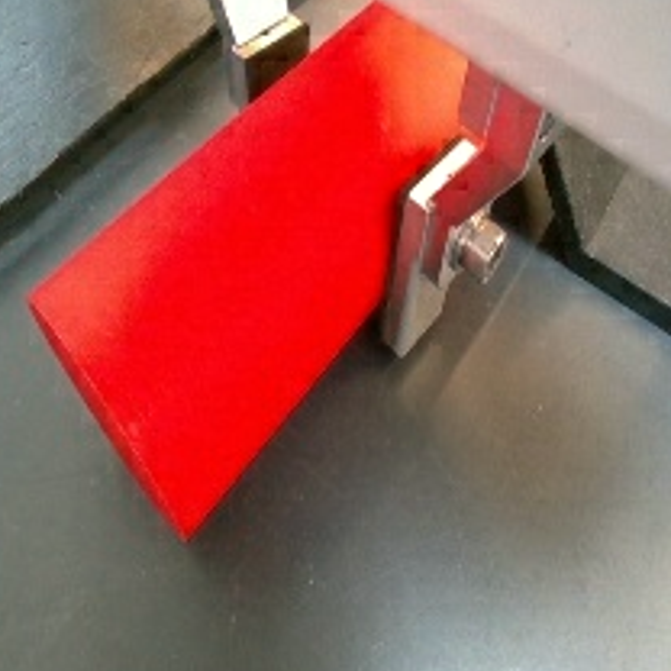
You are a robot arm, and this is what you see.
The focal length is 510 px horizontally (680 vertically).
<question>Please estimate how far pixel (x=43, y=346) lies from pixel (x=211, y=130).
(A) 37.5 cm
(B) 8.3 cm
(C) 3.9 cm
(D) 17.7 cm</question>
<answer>(B)</answer>
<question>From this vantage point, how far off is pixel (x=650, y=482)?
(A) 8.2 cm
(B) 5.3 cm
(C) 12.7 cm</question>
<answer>(C)</answer>
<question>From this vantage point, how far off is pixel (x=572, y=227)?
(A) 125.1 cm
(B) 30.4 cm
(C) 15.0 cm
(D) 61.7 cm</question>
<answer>(C)</answer>
